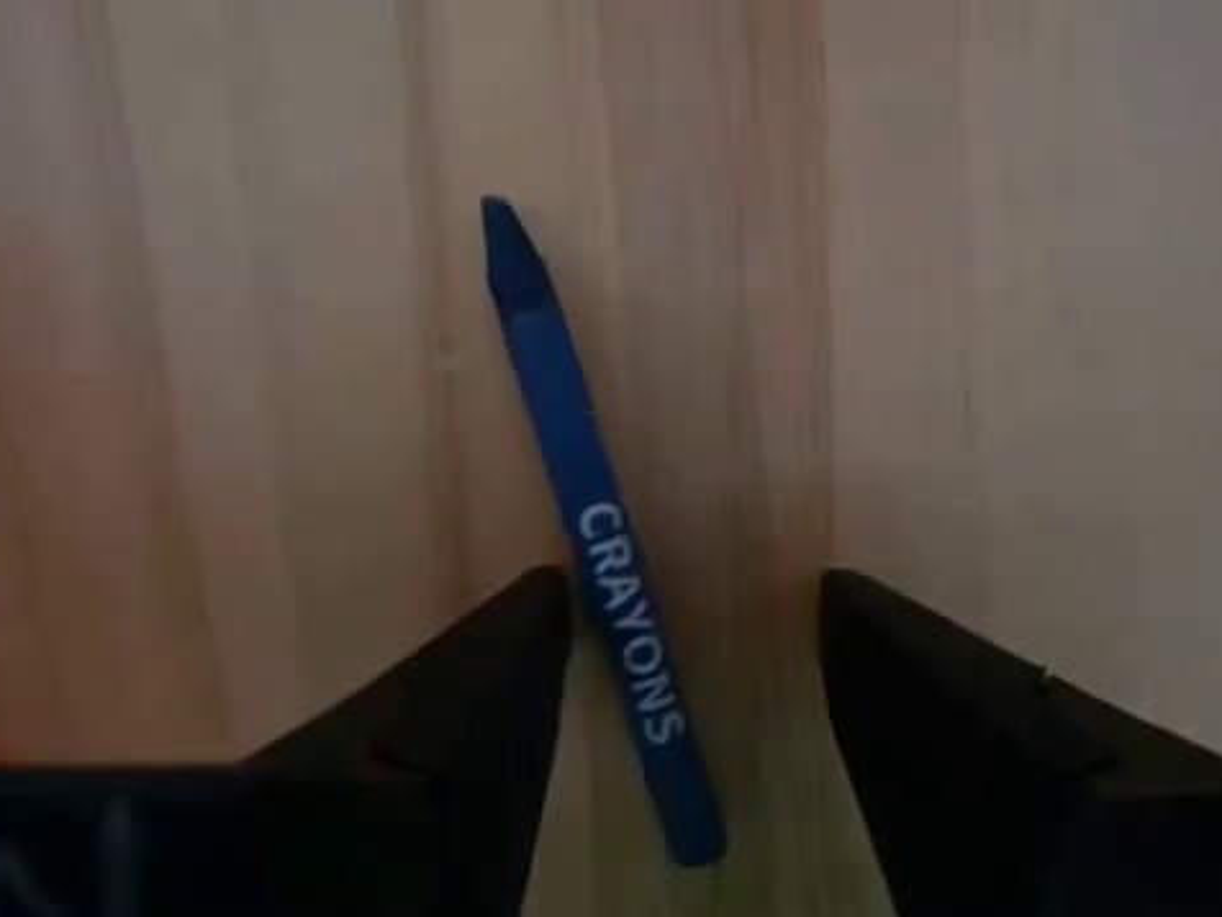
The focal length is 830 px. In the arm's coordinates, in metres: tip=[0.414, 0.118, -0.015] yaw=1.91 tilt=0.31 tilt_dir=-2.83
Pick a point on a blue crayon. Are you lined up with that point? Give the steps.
Blue crayon: at (584, 525)
Going straight down, the gripper lands at: (706, 614)
Gap right in the picture ≈ -0.016 m
Gap up in the picture ≈ 0.013 m
Picture right, in the arm's axes = (cos(yaw), sin(yaw)) = (cos(1.91), sin(1.91)) = (-0.333, 0.943)
Picture up, in the arm's axes = (-sin(yaw), cos(yaw)) = (-0.943, -0.333)
Move = gap right * picture right + gap up * picture up = -0.016 * (-0.333, 0.943) + 0.013 * (-0.943, -0.333) = (-0.007, -0.019) m
Target = tip + move = (0.414, 0.118) + (-0.007, -0.019) = (0.407, 0.099) m
Distance to move = sqrt((-0.007)^2 + (-0.019)^2) = 0.02025 m
Lined up (within 0.02 m)? 0.02025 >= 0.02, so no
